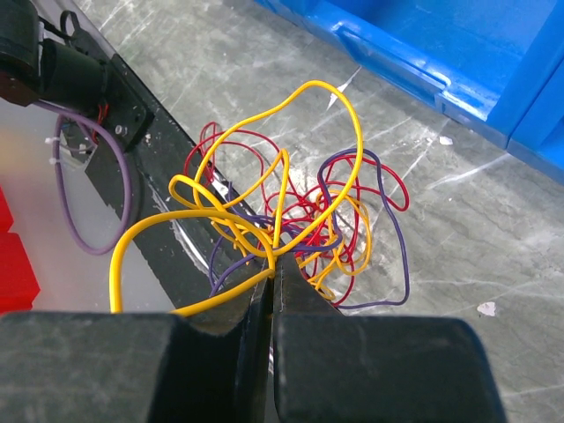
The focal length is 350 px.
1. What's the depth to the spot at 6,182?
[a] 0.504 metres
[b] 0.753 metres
a
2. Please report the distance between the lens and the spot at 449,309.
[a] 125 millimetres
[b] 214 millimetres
b
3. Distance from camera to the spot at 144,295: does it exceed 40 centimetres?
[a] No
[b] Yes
a
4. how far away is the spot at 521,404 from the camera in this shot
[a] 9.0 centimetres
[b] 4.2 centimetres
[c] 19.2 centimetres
c
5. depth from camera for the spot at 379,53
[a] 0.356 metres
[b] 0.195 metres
b
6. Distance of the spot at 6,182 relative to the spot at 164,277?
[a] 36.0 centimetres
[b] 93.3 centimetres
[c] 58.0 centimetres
a
